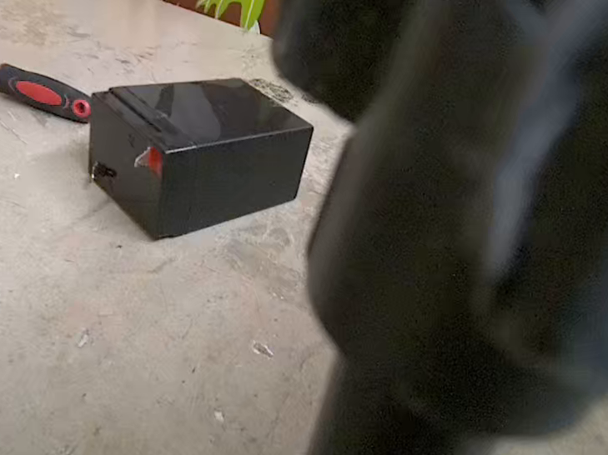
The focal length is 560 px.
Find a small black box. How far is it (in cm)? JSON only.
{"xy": [194, 154], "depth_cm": 26.0}
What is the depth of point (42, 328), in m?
0.216
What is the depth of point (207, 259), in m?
0.272
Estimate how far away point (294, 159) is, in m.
0.314
